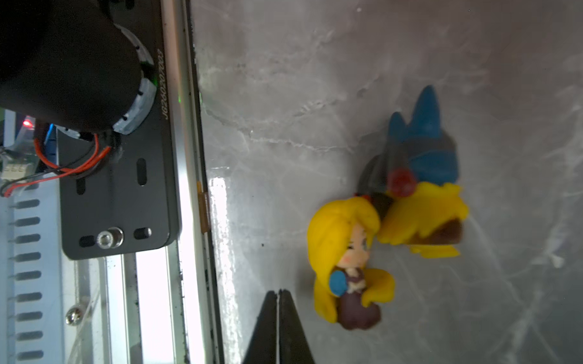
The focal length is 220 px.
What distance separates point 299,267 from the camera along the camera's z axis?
0.133 meters

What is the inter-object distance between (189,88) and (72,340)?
0.543ft

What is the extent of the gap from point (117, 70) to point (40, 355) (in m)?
0.171

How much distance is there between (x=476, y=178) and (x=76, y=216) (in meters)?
0.245

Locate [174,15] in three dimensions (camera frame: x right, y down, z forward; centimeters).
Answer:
(-8.2, -11.0, 14.4)

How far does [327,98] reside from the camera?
0.140 metres

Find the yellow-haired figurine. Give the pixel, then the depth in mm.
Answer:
[347, 258], 103 mm

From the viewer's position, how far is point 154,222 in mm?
126

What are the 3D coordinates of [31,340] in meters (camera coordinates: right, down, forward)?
(-0.164, 0.094, 0.127)

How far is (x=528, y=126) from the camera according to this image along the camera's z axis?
0.140 metres

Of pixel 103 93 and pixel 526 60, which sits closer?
pixel 103 93

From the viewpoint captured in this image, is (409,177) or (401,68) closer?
(409,177)

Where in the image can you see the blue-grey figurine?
(417, 178)

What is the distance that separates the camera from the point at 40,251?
131 millimetres

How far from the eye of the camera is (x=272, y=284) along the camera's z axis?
0.132 meters

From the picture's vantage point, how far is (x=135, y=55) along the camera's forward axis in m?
0.120

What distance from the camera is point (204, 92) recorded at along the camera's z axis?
0.140m

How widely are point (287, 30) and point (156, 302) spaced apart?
18.5 cm
